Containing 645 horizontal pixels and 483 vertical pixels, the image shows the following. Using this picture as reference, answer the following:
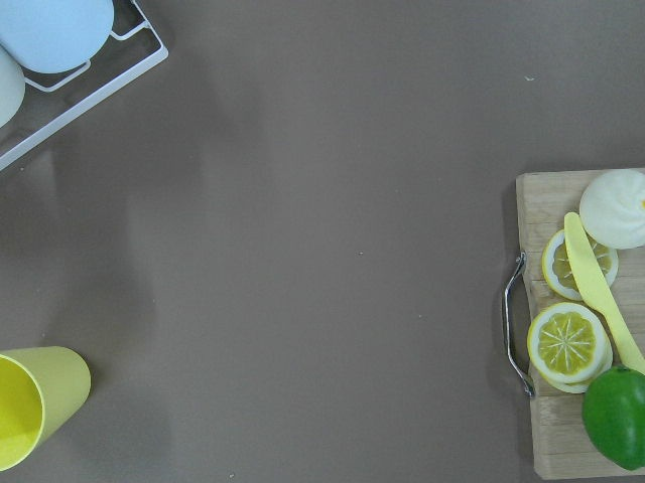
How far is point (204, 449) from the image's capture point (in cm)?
37.1

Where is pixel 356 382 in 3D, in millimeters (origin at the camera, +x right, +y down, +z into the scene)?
(26, 111, 373)

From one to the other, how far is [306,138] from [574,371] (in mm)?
270

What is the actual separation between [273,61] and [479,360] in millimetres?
294

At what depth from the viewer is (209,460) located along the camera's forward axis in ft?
1.22

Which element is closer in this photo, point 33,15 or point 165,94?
point 33,15

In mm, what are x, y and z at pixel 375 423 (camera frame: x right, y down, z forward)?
(42, 142, 372)

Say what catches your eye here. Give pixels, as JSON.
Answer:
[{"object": "yellow cup", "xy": [36, 403]}]

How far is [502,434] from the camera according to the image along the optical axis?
1.217ft

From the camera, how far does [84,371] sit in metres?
0.36

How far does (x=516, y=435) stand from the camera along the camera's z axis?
371 mm

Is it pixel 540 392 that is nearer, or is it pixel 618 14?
pixel 540 392

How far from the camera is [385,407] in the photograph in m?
0.37

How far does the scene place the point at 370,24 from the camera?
15.23 inches

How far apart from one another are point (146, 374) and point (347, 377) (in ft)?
0.53

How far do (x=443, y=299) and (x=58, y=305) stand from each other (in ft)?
1.02

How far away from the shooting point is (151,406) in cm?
37.3

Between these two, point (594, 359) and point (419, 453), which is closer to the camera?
point (594, 359)
